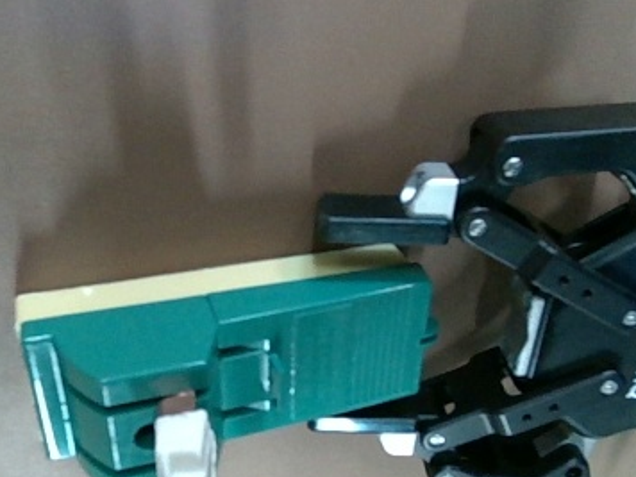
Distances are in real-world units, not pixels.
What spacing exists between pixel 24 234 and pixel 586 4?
7.11 inches

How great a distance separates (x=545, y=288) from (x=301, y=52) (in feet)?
0.319

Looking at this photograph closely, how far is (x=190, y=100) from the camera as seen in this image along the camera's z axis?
189 mm

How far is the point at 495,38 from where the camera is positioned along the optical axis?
215mm

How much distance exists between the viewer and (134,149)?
0.189 metres

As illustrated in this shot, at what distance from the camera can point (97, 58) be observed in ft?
0.577

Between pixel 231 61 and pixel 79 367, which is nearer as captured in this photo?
pixel 79 367

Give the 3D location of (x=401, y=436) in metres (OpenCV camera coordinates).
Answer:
(0.028, 0.068, 0.232)

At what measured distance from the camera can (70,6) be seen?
0.555ft

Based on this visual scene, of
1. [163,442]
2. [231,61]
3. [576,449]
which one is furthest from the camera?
[576,449]

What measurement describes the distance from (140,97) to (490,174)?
97 millimetres

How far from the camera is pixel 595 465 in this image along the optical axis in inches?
12.95

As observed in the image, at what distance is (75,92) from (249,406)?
3.95 inches

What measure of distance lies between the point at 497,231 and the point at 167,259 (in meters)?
0.096

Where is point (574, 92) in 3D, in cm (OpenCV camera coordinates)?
(8.3, -4.7, 23.4)

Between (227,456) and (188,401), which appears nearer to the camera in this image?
(188,401)

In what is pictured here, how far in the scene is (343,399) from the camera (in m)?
0.214

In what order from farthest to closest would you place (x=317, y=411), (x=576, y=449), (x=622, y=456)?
(x=622, y=456), (x=576, y=449), (x=317, y=411)

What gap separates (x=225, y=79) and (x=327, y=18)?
0.106ft

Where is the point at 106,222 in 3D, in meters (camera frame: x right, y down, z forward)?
(-0.060, -0.004, 0.194)

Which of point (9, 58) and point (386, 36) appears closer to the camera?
point (9, 58)

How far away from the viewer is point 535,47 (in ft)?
0.728

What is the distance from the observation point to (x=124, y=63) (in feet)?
0.587
